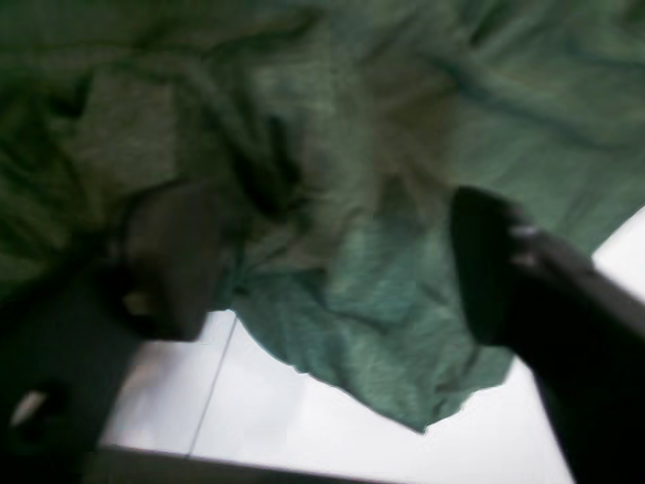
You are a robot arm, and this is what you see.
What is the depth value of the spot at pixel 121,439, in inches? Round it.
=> 9
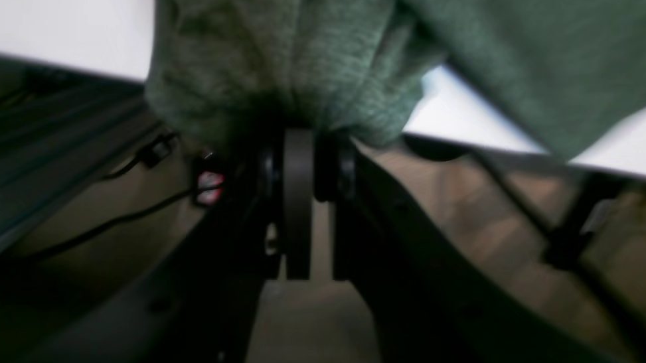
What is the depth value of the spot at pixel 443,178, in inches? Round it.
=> 40
